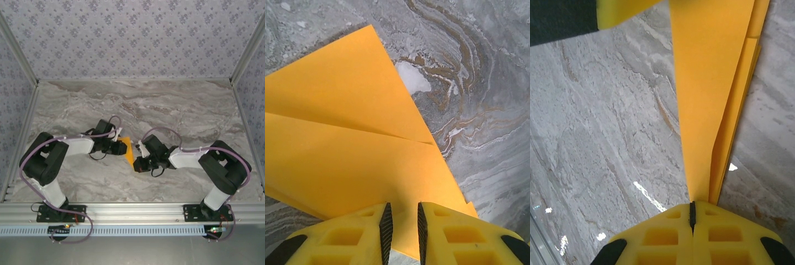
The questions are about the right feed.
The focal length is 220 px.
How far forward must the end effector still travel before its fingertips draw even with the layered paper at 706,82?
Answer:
About 1.4 centimeters along the axis.
